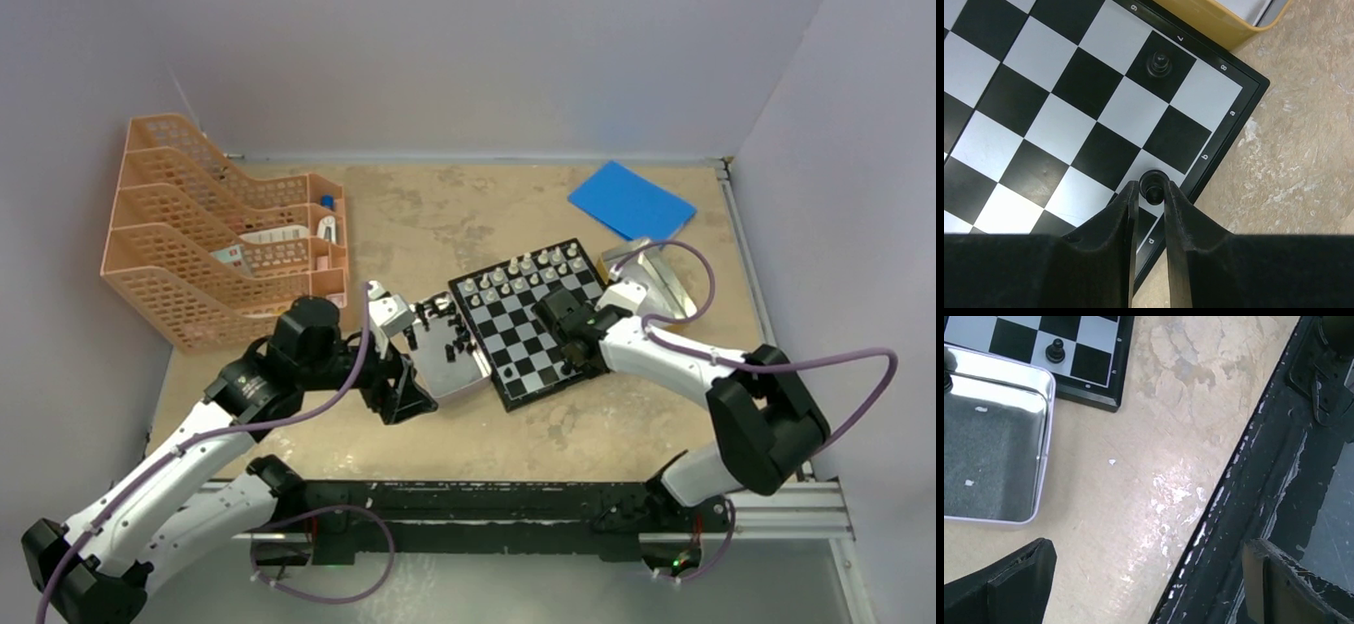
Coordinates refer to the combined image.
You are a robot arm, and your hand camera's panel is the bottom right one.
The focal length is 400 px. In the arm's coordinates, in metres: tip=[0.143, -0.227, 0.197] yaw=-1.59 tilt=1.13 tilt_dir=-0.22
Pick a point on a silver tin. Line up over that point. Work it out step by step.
Silver tin: at (961, 459)
Going straight down, the gripper lands at: (1071, 567)
Offset right in the image ≈ -0.087 m
Offset up in the image ≈ 0.076 m
Image right, in the arm's axes = (cos(yaw), sin(yaw)) = (cos(-1.59), sin(-1.59)) = (-0.019, -1.000)
Image up, in the arm's axes = (-sin(yaw), cos(yaw)) = (1.000, -0.019)
Move = offset right · image right + offset up · image up = -0.087 · (-0.019, -1.000) + 0.076 · (1.000, -0.019) = (0.078, 0.086) m
Goal = tip + move = (0.143, -0.227) + (0.078, 0.086) = (0.221, -0.141) m
Length of the move = √(0.078² + 0.086²) = 0.116 m
Already lined up (within 0.02 m)? 0.116 ≥ 0.02, so no
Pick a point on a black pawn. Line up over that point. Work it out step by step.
Black pawn: at (1055, 349)
Going straight down, the gripper lands at: (1071, 567)
Offset right in the image ≈ -0.030 m
Offset up in the image ≈ 0.165 m
Image right, in the arm's axes = (cos(yaw), sin(yaw)) = (cos(-1.59), sin(-1.59)) = (-0.019, -1.000)
Image up, in the arm's axes = (-sin(yaw), cos(yaw)) = (1.000, -0.019)
Move = offset right · image right + offset up · image up = -0.030 · (-0.019, -1.000) + 0.165 · (1.000, -0.019) = (0.166, 0.027) m
Goal = tip + move = (0.143, -0.227) + (0.166, 0.027) = (0.309, -0.200) m
Length of the move = √(0.166² + 0.027²) = 0.168 m
Already lined up (within 0.02 m)? 0.168 ≥ 0.02, so no
